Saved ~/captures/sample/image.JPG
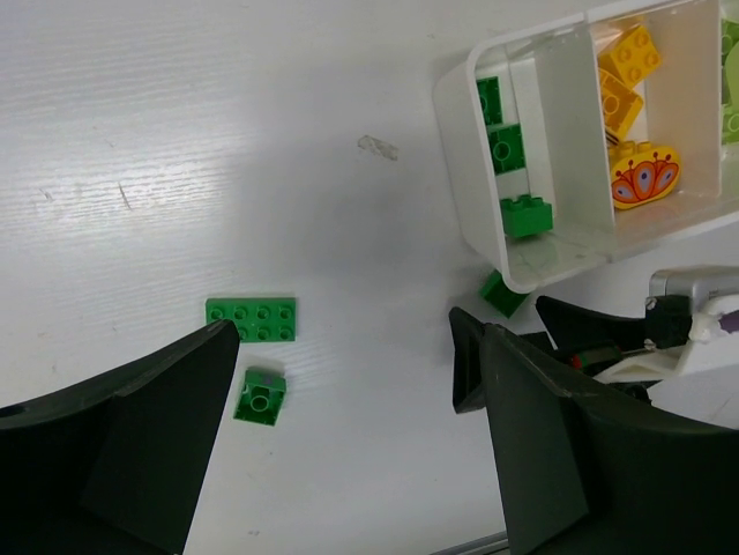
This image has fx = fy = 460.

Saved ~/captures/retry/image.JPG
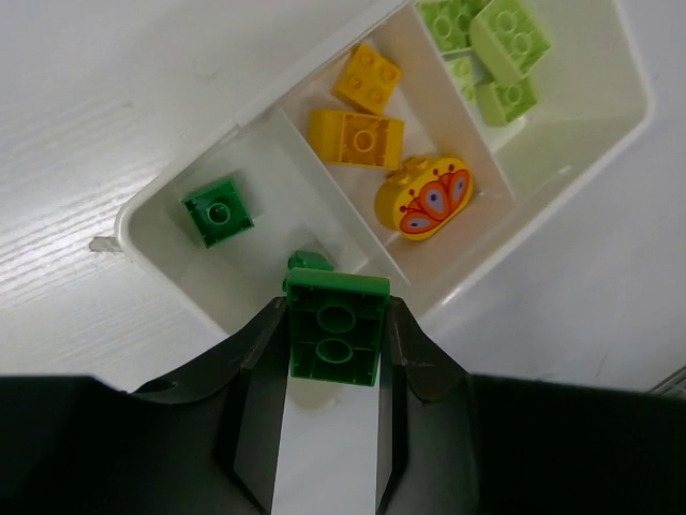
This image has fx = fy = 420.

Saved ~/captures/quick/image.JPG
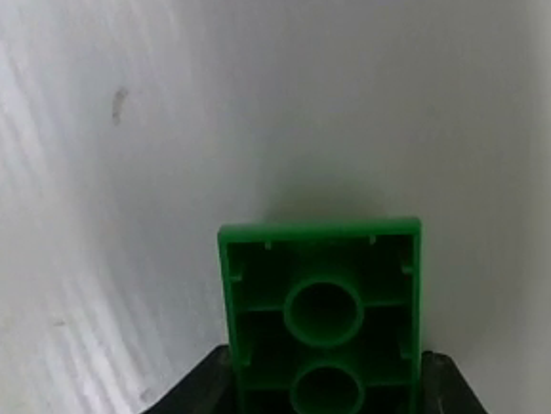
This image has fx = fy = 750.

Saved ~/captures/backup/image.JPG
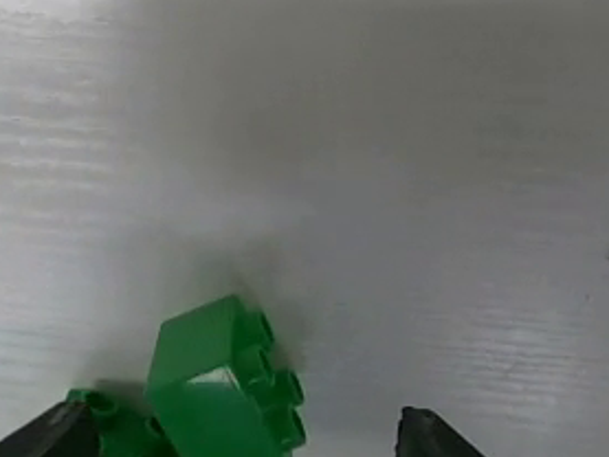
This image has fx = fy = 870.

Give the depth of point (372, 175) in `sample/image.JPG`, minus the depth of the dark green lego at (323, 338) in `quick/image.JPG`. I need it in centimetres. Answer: 20.3 cm
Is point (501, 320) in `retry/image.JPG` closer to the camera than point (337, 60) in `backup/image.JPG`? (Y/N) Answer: N
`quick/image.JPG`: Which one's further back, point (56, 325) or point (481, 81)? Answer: point (56, 325)
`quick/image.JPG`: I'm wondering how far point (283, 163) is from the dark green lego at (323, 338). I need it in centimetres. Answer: about 3.2 cm
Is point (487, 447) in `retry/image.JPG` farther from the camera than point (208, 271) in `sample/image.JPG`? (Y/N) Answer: N
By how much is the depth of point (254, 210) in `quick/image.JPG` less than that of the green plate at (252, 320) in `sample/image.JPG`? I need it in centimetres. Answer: 19.0 cm
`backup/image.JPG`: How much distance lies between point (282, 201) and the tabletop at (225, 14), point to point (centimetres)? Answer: about 4.0 cm
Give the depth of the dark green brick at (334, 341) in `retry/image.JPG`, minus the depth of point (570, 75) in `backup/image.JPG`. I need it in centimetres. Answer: -3.5 cm
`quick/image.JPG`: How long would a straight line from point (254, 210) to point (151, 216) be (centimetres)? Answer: about 1.9 cm
